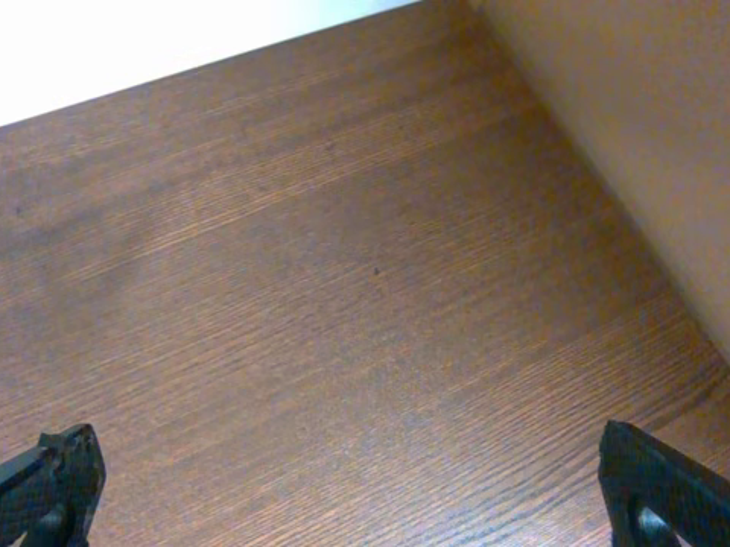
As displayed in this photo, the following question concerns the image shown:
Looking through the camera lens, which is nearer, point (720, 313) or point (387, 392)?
point (387, 392)

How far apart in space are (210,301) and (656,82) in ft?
1.132

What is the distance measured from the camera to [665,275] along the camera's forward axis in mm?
396

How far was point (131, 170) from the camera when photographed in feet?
1.198

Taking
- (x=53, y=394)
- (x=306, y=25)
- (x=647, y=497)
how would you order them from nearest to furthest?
(x=647, y=497) → (x=53, y=394) → (x=306, y=25)

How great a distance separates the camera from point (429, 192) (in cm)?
39.4

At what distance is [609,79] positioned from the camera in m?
0.383

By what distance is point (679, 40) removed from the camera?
32.6 cm

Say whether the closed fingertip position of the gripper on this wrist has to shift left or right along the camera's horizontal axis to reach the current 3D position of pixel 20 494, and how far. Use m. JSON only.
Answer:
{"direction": "left", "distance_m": 0.047}

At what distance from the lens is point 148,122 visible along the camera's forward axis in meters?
0.382

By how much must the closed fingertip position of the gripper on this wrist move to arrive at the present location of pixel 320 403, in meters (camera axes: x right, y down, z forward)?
(-0.025, 0.051, 0.230)

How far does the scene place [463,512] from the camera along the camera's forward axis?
12.34 inches

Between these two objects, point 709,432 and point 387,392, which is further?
point 709,432

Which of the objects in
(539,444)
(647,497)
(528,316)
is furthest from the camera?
(528,316)

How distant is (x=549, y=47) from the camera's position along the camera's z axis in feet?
1.388

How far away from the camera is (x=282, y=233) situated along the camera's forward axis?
0.364 meters

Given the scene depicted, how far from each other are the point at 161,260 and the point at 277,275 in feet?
0.272

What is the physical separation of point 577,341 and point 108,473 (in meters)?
0.327

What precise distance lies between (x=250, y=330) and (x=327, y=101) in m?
0.205

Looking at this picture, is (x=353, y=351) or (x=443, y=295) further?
(x=443, y=295)

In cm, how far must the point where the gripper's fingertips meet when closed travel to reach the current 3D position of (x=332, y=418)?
23.6

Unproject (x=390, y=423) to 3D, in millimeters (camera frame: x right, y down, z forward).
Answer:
(16, 99, 327)

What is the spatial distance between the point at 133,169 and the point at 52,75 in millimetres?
86

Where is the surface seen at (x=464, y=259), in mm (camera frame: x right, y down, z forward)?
(75, -11, 377)

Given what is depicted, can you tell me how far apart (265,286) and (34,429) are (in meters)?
0.170

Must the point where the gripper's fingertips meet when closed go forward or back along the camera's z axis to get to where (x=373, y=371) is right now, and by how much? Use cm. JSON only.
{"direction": "forward", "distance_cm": 24.2}

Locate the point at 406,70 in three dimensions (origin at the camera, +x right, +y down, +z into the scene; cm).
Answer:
(3.6, -17.9, 43.6)
